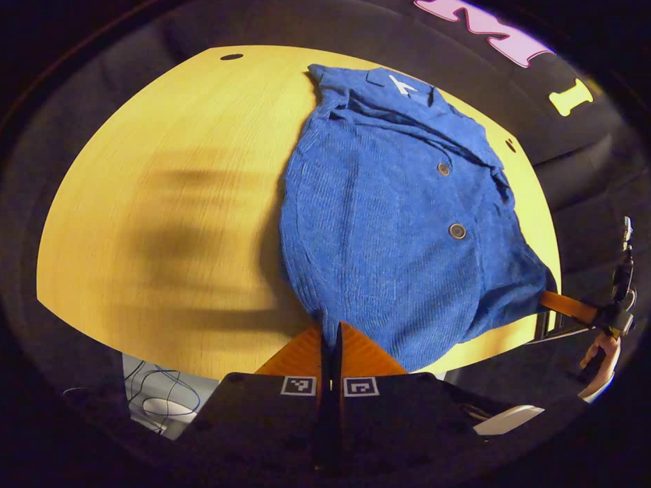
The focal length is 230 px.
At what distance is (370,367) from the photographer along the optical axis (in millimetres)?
87

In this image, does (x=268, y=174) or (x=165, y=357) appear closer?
(x=165, y=357)

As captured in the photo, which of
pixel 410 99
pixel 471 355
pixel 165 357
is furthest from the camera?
pixel 410 99

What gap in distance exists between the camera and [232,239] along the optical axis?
7.51 inches

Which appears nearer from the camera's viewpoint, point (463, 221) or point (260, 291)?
point (260, 291)

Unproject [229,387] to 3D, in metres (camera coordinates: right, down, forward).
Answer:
(-0.038, 0.062, 0.063)

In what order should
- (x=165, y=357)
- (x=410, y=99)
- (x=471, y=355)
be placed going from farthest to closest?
(x=410, y=99) → (x=471, y=355) → (x=165, y=357)

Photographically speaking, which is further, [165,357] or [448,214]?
[448,214]

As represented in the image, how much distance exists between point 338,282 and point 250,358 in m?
0.11

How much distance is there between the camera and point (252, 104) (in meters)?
0.25

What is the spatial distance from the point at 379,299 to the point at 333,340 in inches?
3.43

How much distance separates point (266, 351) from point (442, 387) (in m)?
0.15

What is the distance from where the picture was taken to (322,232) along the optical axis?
20.4 centimetres

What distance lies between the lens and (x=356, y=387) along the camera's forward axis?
6.7cm

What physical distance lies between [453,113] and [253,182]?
0.50 meters

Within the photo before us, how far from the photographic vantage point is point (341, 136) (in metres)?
0.25

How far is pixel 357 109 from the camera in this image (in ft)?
0.89

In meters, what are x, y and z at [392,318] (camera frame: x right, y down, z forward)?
(0.062, 0.079, 0.192)

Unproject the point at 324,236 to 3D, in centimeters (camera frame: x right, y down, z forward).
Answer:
(-0.1, -0.8, 20.4)

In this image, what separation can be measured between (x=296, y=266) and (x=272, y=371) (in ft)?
0.32

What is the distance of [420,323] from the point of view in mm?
190

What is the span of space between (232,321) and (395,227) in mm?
191

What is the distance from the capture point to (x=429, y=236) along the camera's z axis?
9.34 inches
